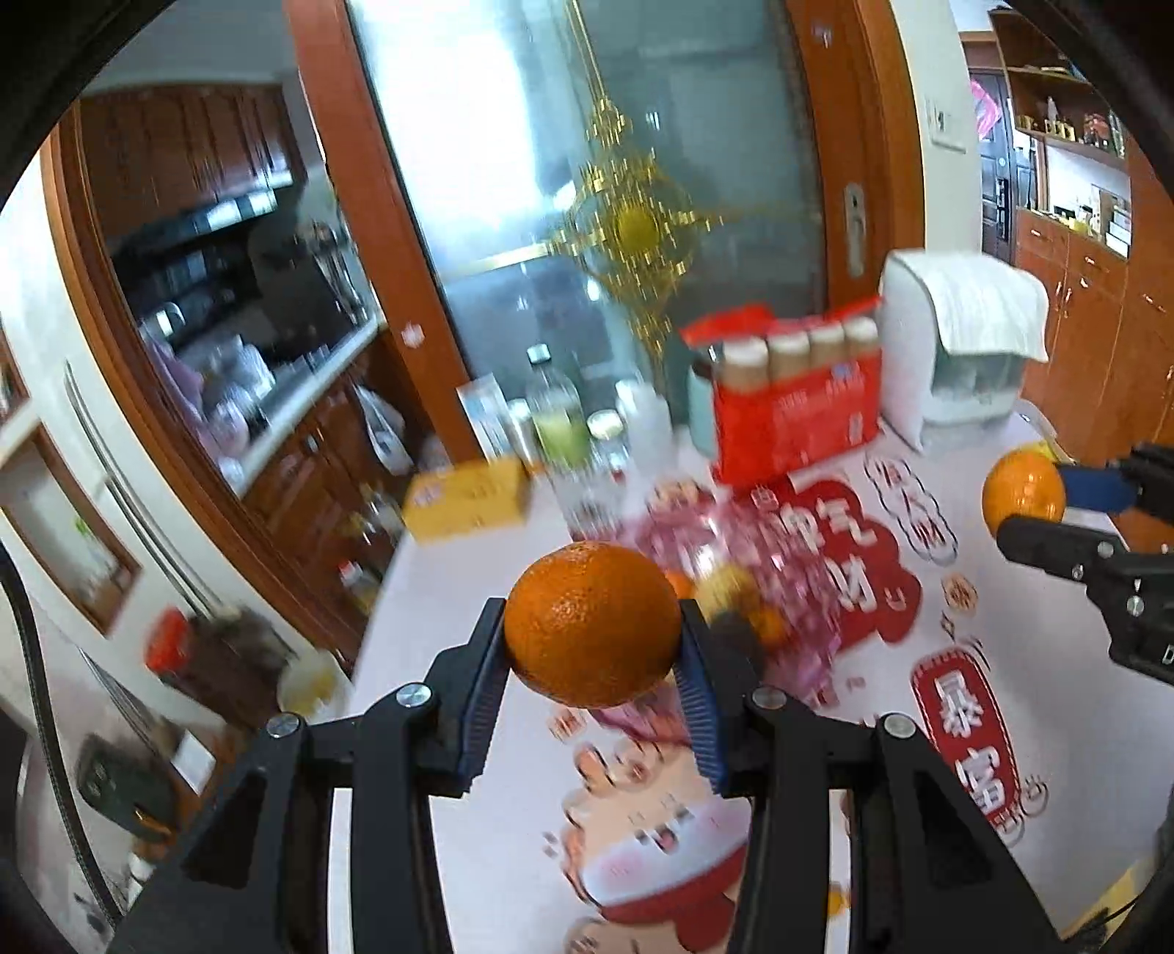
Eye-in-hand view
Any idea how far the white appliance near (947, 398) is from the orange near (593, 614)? 647 millimeters
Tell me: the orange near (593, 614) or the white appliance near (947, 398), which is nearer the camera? the orange
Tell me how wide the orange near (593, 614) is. 42 millimeters
